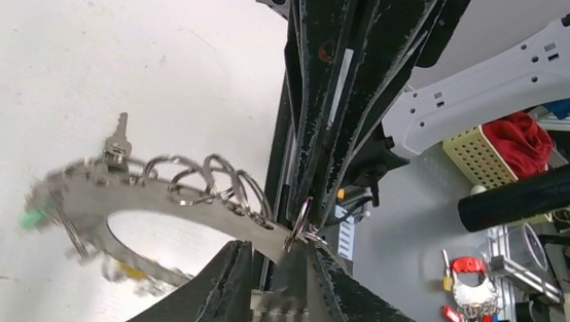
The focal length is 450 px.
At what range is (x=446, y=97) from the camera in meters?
0.482

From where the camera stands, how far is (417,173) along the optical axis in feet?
2.578

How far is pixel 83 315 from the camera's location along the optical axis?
0.370 m

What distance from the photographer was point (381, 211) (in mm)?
686

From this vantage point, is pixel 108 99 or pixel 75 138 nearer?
pixel 75 138

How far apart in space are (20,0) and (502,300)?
2.862ft

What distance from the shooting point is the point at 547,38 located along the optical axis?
42.8 centimetres

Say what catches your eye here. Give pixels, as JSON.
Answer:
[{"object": "band", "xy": [149, 207]}]

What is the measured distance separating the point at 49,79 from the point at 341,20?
38.6 centimetres

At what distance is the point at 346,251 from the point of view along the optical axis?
603 millimetres

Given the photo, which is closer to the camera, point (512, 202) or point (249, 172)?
point (249, 172)

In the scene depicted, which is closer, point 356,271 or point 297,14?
point 297,14

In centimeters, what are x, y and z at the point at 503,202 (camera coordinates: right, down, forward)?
(38.7, 7.3, 78.6)

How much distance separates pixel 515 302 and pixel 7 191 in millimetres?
870

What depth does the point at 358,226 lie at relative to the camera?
64.2 cm

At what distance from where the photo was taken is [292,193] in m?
0.148

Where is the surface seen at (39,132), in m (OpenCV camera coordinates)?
(-0.223, -0.026, 0.406)

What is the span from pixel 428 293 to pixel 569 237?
10.147 ft
